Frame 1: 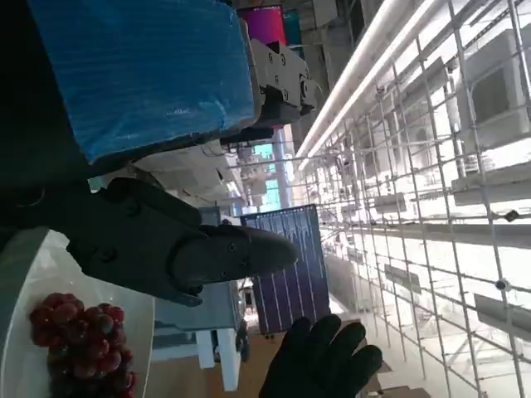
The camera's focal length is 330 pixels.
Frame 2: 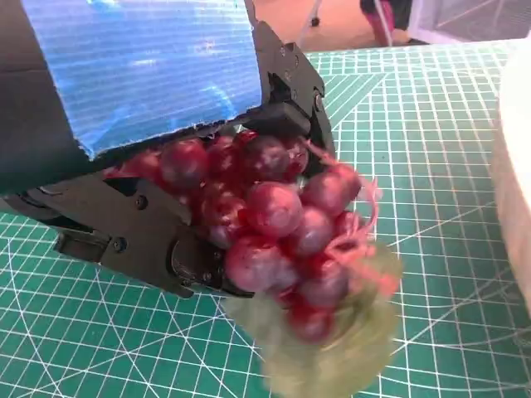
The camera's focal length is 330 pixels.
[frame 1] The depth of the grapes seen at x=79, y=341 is 11 inches.
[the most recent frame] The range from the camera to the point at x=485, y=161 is 7 inches.
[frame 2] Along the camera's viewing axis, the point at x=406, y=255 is 6 inches out.
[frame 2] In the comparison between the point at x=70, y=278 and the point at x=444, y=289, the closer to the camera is the point at x=444, y=289.
